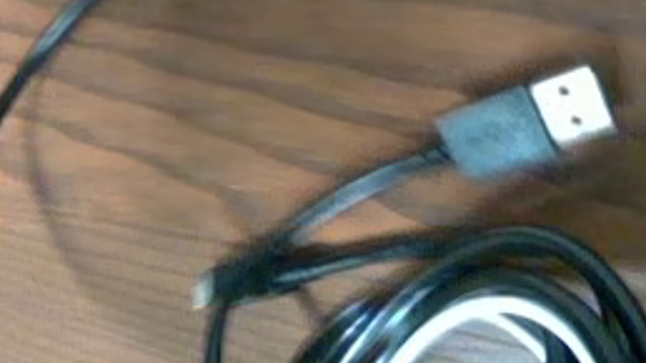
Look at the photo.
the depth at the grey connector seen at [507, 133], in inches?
6.3 inches
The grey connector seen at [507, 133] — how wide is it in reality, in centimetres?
1.6 centimetres
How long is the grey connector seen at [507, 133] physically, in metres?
0.032 metres
